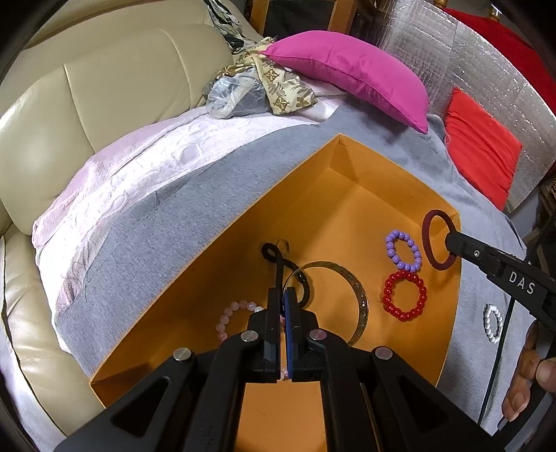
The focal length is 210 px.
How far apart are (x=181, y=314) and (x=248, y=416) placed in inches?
3.86

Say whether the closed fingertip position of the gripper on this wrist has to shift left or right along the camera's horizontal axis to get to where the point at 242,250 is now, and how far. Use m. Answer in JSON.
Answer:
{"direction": "left", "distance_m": 0.031}

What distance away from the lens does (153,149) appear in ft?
0.966

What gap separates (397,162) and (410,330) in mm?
338

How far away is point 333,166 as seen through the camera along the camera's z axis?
0.954ft

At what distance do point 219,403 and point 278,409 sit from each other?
12.3cm

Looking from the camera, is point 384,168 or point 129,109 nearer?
point 384,168

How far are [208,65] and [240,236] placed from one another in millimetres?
483

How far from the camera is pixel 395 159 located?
37.5cm

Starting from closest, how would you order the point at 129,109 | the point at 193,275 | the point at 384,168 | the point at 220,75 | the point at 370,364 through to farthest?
the point at 370,364, the point at 193,275, the point at 384,168, the point at 129,109, the point at 220,75

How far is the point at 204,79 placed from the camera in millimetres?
376

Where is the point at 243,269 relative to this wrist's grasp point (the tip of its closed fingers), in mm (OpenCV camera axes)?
(-30, -7, 61)

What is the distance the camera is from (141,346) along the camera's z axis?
0.115m

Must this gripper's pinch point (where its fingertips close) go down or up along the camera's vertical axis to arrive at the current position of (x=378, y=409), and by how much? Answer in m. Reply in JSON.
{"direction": "down", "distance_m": 0.019}

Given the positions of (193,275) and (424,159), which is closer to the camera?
(193,275)

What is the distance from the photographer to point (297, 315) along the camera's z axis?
0.093m

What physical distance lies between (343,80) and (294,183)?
0.316m

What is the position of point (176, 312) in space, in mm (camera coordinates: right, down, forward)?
(-75, 55, 140)

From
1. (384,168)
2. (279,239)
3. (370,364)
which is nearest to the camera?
(370,364)

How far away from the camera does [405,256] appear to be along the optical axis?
22.4cm

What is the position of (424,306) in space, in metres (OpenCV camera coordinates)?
(0.165, 0.076, 0.188)

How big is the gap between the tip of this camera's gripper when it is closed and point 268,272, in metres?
0.063

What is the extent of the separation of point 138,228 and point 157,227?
0.024 m

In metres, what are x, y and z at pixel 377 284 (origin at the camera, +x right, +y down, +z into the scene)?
(0.104, 0.047, 0.200)

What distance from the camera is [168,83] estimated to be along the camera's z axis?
1.025 ft

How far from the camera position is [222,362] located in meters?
0.061
